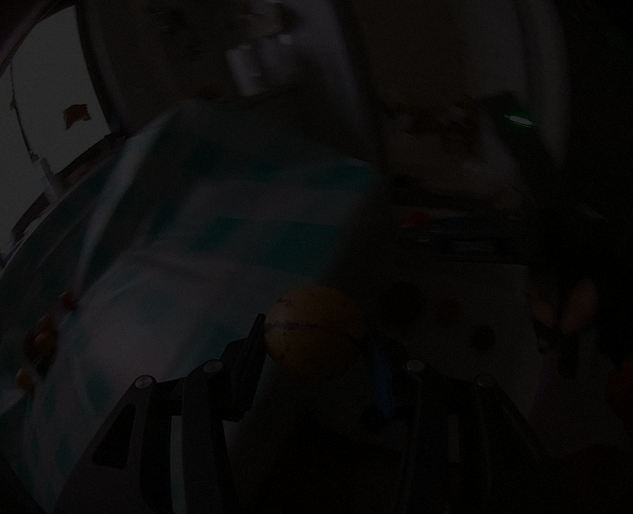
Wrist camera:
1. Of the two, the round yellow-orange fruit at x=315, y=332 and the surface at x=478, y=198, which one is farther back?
the surface at x=478, y=198
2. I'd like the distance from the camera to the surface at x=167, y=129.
30.2cm
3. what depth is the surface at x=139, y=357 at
15.3cm
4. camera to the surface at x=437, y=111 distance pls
217.0cm
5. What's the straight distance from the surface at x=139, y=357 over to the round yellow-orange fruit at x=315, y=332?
16.7cm
